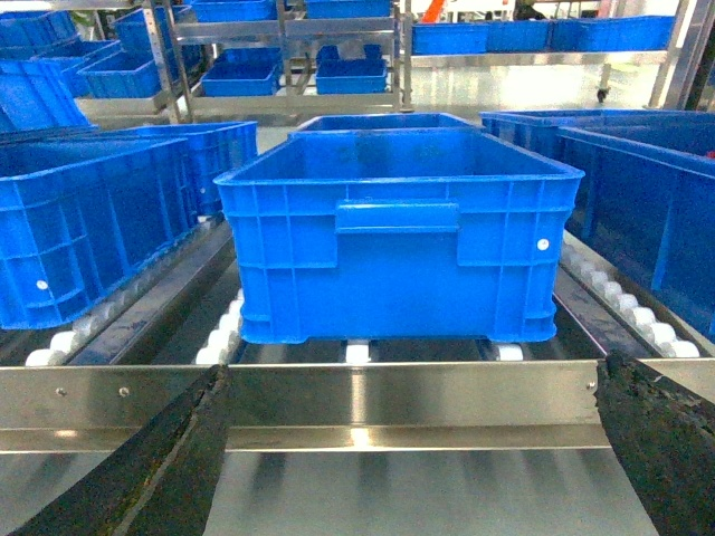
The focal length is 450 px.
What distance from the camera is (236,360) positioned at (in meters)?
0.450

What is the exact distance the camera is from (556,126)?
777 millimetres

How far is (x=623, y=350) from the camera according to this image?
0.394 metres

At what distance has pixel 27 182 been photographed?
0.419 m

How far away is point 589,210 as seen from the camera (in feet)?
2.239

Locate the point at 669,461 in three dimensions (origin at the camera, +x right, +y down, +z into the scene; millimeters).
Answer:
(51, 31, 75)

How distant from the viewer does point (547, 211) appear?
0.376 metres

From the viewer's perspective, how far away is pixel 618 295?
0.541 metres

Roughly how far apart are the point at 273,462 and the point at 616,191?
65.6 centimetres

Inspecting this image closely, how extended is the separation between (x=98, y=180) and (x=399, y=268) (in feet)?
1.269

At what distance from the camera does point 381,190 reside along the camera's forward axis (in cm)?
37.1

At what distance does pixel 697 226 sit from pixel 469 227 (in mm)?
256

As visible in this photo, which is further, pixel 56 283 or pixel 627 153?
pixel 627 153

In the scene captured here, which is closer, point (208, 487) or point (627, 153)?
point (208, 487)

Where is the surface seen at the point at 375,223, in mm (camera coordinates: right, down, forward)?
(6, -44, 371)

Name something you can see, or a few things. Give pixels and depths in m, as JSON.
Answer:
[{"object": "blue crate", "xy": [392, 236], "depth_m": 0.388}]

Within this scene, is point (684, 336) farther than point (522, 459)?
No

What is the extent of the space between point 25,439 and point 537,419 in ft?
1.559
